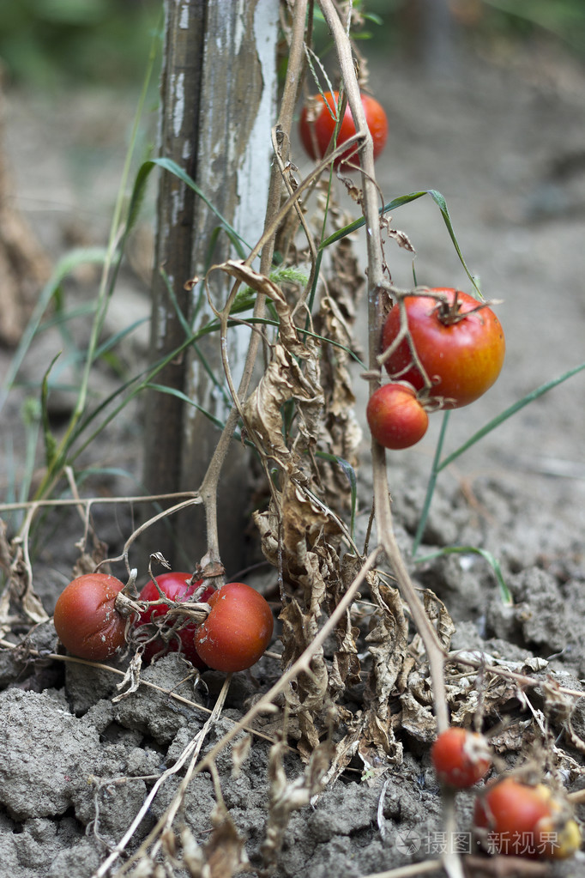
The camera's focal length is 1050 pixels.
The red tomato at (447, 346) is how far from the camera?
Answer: It's 0.48 m away.
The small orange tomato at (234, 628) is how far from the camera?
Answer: It's 0.53 m away.
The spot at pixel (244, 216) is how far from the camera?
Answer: It's 0.64 m away.
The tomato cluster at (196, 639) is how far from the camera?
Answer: It's 0.54 m away.
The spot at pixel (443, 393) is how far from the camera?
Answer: It's 0.49 m away.
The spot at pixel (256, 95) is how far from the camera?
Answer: It's 0.62 m away.
